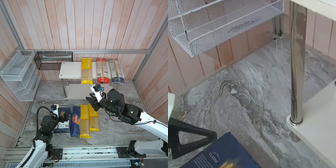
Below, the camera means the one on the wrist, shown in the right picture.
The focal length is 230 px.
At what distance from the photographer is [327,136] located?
1.534 ft

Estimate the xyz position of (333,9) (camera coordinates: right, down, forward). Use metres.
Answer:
(0.099, -0.084, 0.262)

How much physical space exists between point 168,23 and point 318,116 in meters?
0.435

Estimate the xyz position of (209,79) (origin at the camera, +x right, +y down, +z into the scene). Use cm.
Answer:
(-12.8, -1.2, 74.6)

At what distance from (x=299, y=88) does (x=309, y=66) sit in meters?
0.323

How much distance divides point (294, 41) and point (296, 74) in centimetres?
6.8

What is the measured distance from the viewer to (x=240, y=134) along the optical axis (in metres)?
0.585

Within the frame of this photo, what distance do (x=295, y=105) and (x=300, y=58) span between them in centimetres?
10.6

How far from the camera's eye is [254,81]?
721 mm

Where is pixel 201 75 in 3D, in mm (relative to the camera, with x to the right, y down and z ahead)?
(-161, -26, 794)

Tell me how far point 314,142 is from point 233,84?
0.339 metres

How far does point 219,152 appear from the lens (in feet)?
1.558

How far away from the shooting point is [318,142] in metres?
0.460

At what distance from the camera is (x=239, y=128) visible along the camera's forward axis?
600 mm

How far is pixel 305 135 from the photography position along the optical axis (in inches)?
18.81

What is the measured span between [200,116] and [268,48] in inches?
13.54

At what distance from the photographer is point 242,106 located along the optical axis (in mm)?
653

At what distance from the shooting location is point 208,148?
1.585 feet
